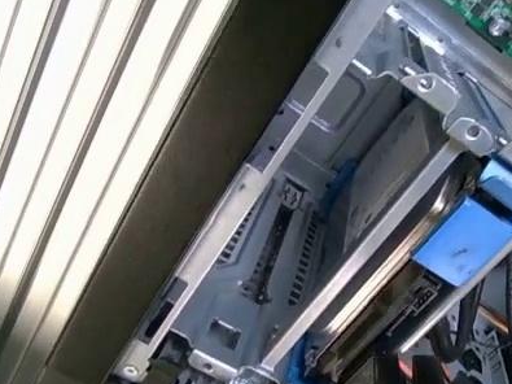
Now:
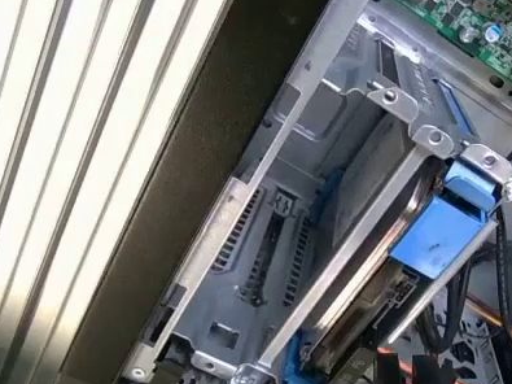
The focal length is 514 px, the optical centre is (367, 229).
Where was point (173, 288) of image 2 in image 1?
[172, 281]
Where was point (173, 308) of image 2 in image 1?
[172, 302]
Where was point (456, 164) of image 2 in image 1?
[493, 162]
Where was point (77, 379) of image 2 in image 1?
[63, 375]
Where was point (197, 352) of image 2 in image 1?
[195, 351]
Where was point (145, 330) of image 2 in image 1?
[141, 324]
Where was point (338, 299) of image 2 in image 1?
[351, 302]
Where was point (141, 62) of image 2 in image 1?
[151, 39]
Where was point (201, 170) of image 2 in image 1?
[212, 154]
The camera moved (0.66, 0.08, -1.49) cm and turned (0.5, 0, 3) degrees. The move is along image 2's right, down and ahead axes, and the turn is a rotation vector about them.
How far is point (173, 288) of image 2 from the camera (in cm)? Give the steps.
Same point in image 1: (172, 281)
Lens distortion: small
With the camera's turn undone = (172, 281) rotated by (-0.5, 0, -3) degrees = (175, 296)
Disparity in y = 296 − 288 = 8 px, too small to triangulate
Depth by eye ≈ 16.9 cm
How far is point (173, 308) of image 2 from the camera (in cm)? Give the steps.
Same point in image 1: (172, 302)
Lens distortion: small
With the camera's turn undone = (172, 302) rotated by (-0.5, 0, -3) degrees = (176, 317)
Disparity in y = 317 − 308 = 9 px, too small to triangulate
Depth by eye ≈ 17.4 cm
